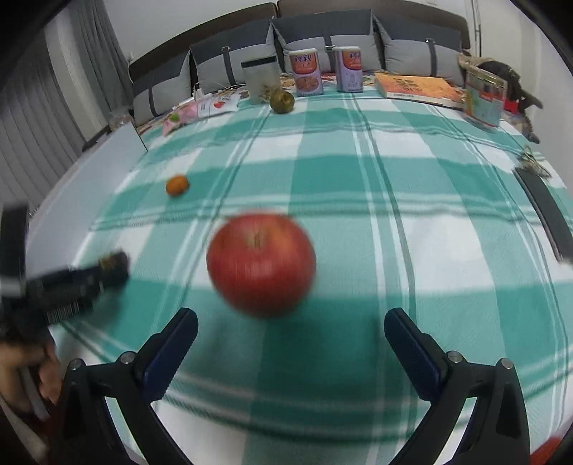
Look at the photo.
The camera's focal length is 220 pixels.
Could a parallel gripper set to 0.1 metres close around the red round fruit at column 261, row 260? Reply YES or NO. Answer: YES.
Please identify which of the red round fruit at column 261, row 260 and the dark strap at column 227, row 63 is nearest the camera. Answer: The red round fruit is the nearer one.
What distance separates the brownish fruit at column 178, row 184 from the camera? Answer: Depth: 24.8 centimetres.
